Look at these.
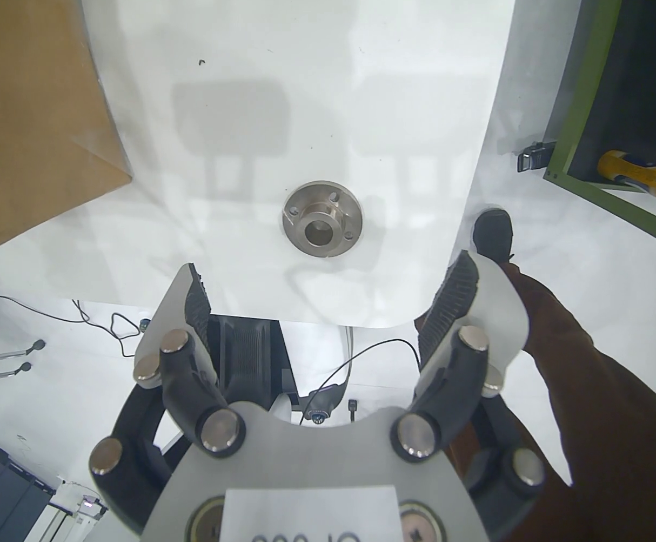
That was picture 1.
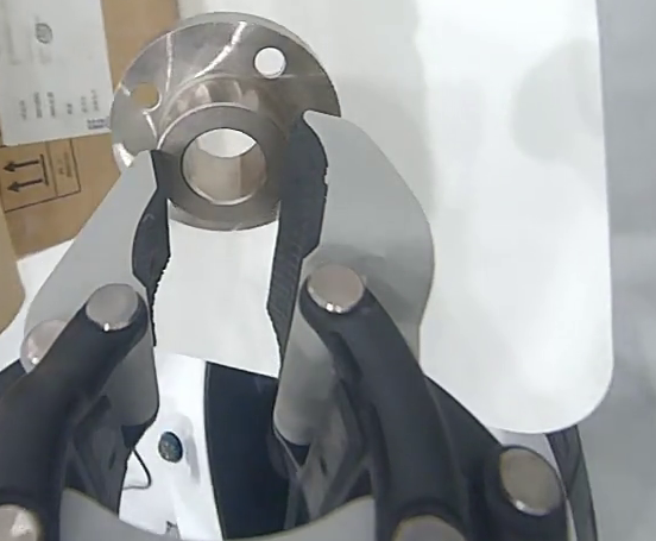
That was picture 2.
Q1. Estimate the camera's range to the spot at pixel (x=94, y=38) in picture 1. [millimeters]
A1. That's 129 millimeters.

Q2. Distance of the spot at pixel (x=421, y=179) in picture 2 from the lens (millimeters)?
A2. It's roughly 312 millimeters from the lens.

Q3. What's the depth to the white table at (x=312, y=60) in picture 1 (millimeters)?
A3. 131 millimeters or so.

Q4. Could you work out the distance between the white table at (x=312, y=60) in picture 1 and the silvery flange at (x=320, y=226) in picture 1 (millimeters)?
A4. Estimated: 95 millimeters.

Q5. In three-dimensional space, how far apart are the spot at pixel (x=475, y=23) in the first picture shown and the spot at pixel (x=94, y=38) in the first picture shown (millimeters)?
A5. approx 214 millimeters

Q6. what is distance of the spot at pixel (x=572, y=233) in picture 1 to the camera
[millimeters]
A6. Maybe 784 millimeters.

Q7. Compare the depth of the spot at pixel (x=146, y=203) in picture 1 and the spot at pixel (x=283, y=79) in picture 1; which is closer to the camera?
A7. Should be the spot at pixel (x=283, y=79) in picture 1.

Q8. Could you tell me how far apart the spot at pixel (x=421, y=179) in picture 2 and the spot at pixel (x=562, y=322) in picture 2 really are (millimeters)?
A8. The distance is about 97 millimeters.

